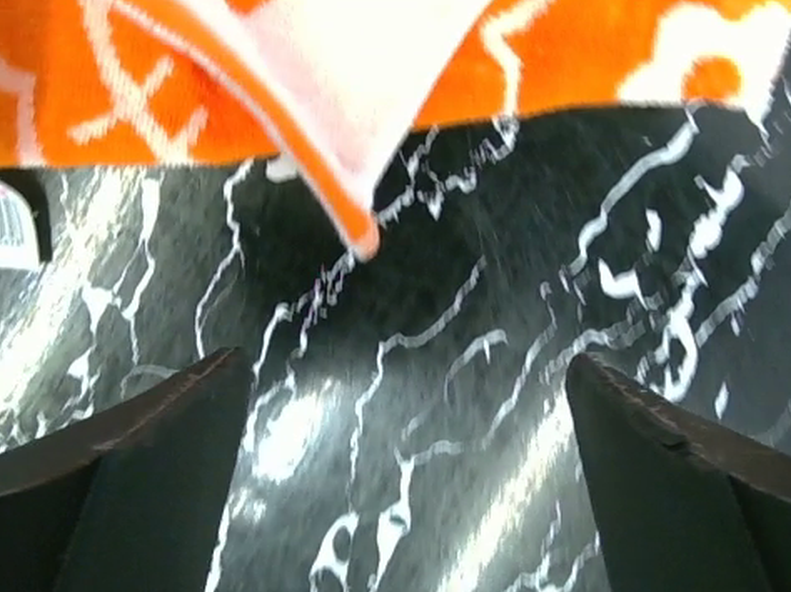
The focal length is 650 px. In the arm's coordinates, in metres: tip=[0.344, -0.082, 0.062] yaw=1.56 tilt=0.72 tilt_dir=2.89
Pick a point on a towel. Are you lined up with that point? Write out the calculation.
Towel: pixel (70, 25)
Spot straight below the gripper: (374, 324)
Gap right in the image ≈ -0.074 m
Gap up in the image ≈ 0.077 m
Image right, in the arm's axes = (cos(yaw), sin(yaw)) = (cos(1.56), sin(1.56)) = (0.011, 1.000)
Image up, in the arm's axes = (-sin(yaw), cos(yaw)) = (-1.000, 0.011)
Move = gap right × image right + gap up × image up = -0.074 × (0.011, 1.000) + 0.077 × (-1.000, 0.011) = (-0.078, -0.073) m
Goal = tip + move = (0.344, -0.082) + (-0.078, -0.073) = (0.266, -0.155) m
Length of the move = √((-0.078)² + (-0.073)²) = 0.107 m
Lined up (within 0.02 m)? 0.107 ≥ 0.02, so no
